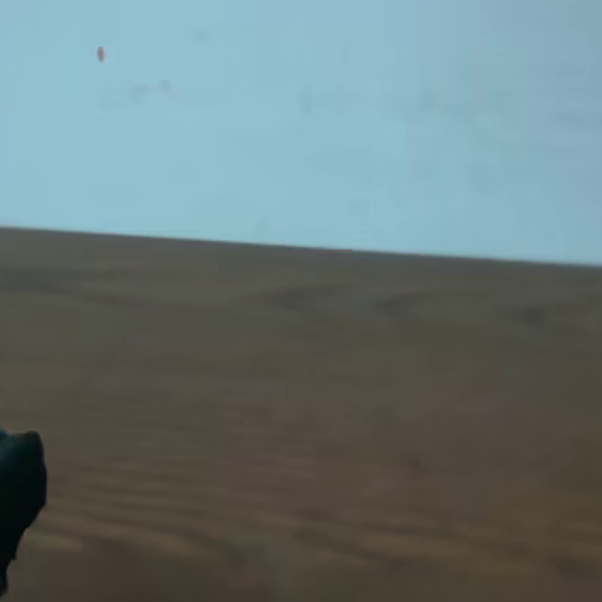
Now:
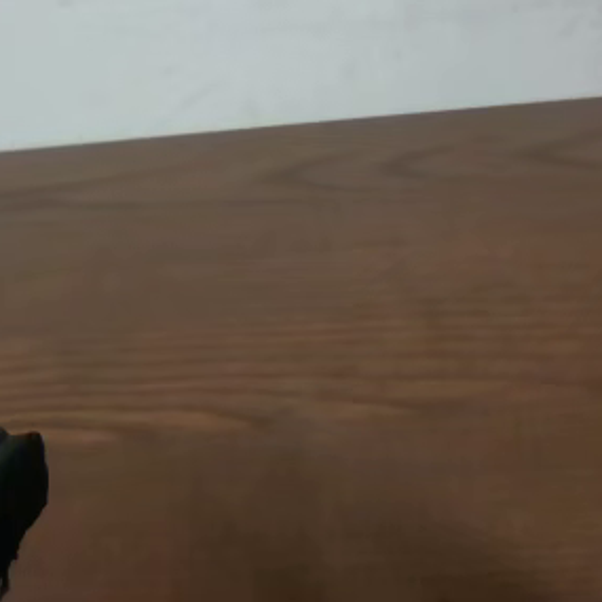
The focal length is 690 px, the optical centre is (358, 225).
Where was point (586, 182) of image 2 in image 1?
[570, 351]
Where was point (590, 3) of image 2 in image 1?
[591, 180]
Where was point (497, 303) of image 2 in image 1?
[475, 463]
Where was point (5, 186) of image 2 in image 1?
[15, 264]
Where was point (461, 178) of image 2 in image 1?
[453, 328]
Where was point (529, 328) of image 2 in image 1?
[503, 494]
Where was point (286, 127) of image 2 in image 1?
[292, 249]
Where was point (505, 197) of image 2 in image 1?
[493, 354]
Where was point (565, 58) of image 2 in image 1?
[562, 225]
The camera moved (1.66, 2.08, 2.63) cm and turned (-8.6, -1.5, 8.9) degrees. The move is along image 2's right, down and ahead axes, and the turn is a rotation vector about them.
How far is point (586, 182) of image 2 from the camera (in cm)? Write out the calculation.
In image 1: (570, 351)
Lens distortion: small
Without the rotation = (570, 351) rotated by (8.6, 1.5, -8.9) degrees = (596, 212)
Disparity in y = 212 - 182 = 30 px
Pixels from centre = 212 - 225 = -13 px
Depth = (focal length * move down - pixels from centre * move ahead) / disparity = (690 * 2.08 - (-13) * 2.63) / 30 = (1435.2 - (-34.19)) / 30 = 1469.39 / 30 = 49.0 cm
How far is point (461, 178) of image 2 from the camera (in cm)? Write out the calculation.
In image 1: (453, 328)
Lens distortion: small
Without the rotation = (453, 328) rotated by (8.6, 1.5, -8.9) degrees = (477, 207)
Disparity in y = 207 - 178 = 29 px
Pixels from centre = 207 - 225 = -18 px
Depth = (focal length * move down - pixels from centre * move ahead) / disparity = (690 * 2.08 - (-18) * 2.63) / 29 = (1435.2 - (-47.34)) / 29 = 1482.54 / 29 = 51.1 cm
